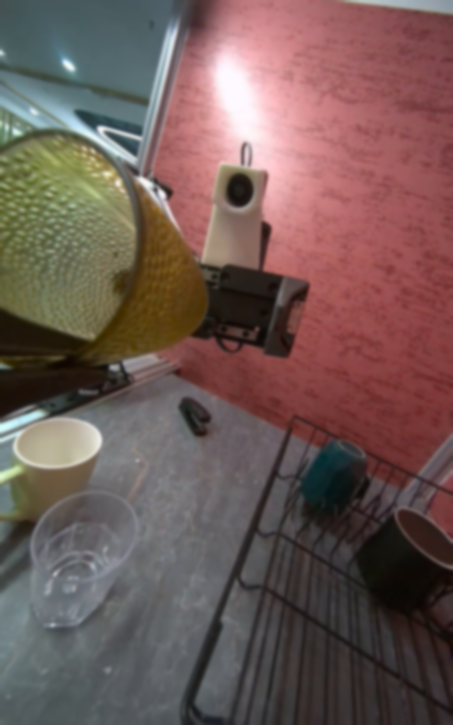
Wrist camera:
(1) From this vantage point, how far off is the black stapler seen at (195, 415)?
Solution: 567 millimetres.
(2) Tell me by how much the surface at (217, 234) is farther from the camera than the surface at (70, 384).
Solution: 151 millimetres.
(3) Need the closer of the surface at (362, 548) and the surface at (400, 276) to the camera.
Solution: The surface at (362, 548).
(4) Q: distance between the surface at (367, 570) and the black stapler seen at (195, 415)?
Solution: 370 millimetres.
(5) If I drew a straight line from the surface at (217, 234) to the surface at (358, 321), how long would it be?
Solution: 534 millimetres.
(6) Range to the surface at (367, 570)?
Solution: 357 millimetres.
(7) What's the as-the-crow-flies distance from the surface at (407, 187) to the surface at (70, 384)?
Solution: 757 millimetres.
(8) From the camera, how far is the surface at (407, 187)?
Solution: 572 millimetres.
